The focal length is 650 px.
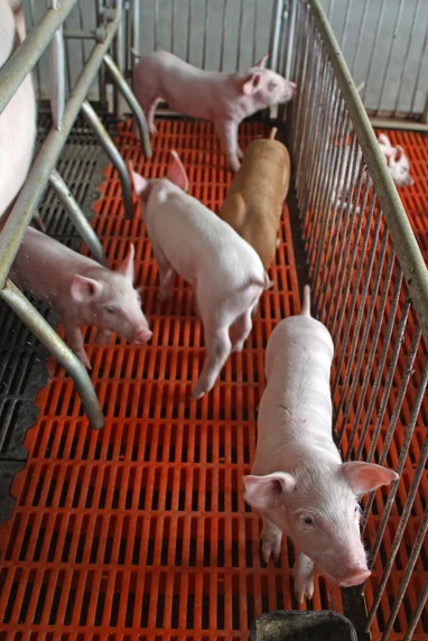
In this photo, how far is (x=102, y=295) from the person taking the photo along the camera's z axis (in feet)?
7.21

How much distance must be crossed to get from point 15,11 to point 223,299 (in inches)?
46.8

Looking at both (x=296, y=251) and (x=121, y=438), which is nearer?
(x=121, y=438)

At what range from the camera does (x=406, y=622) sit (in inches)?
67.8

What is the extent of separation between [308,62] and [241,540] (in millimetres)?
2197

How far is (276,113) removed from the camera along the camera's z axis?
3.88 m

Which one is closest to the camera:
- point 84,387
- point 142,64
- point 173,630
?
point 173,630

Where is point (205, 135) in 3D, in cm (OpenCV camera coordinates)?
(-5, -106, 374)

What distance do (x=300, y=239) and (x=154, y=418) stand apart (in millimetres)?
1226

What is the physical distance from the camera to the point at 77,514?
1.88 metres

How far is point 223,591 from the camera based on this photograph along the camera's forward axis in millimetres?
1746

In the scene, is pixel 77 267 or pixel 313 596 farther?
pixel 77 267

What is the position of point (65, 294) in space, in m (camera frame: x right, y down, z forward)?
(-0.52, -0.09, 2.29)

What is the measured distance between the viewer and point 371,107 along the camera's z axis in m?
4.52

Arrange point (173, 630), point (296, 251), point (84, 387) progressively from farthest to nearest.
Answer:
point (296, 251) → point (84, 387) → point (173, 630)

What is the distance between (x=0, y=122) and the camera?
1.82 meters

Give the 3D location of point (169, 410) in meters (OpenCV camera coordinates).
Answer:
(-0.15, 0.31, 2.21)

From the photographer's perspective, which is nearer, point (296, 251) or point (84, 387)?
point (84, 387)

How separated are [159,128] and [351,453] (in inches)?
96.9

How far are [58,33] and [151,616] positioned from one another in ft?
5.60

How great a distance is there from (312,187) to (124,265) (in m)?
1.02

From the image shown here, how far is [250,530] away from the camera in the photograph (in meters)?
1.87

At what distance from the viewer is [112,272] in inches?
89.6
